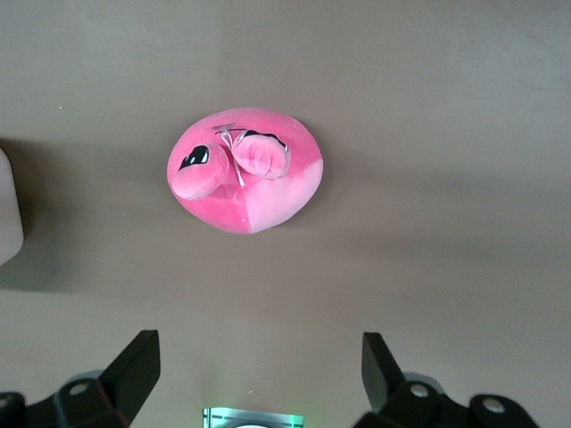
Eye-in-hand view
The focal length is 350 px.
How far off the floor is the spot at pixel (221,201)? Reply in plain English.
Its height is 13.9 cm.

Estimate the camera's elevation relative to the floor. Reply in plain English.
The camera is at 48.9 cm.

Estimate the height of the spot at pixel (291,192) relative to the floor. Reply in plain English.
It's 11.4 cm up.

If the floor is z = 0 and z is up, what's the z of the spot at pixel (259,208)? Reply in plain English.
Its height is 13.3 cm.

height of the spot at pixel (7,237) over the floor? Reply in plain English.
It's 4.7 cm up.

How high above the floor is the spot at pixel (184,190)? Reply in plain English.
Its height is 19.3 cm.

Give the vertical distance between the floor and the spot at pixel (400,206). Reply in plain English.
Its height is 0.0 cm.

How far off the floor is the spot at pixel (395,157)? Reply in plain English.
Its height is 0.0 cm.

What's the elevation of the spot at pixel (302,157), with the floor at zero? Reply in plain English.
Its height is 10.6 cm.

